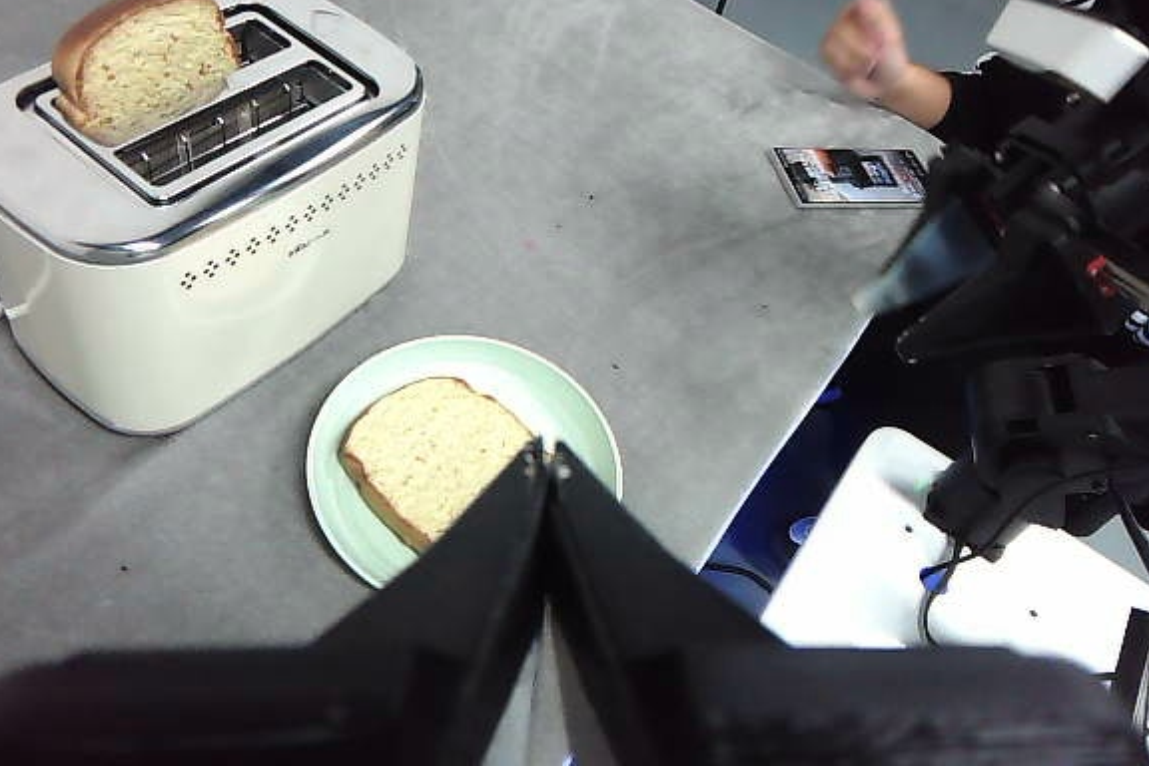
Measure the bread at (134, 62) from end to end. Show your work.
Real size ≈ 9.9 cm
Endpoints: (57, 100), (222, 20)
Size in pixels = √((222 − 57)² + (100 − 20)²) = 183 px
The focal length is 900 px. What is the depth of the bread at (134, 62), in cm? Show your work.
Distance from the camera = focal length × real size / size in pixels = 900 × 9.9 / 183 = 48.7 cm
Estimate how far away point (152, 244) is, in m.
0.441
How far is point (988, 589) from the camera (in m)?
0.603
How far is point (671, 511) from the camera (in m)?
0.605
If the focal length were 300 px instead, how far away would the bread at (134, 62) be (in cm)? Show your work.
Distance from the camera = focal length × real size / size in pixels = 300 × 9.9 / 183 = 16.2 cm
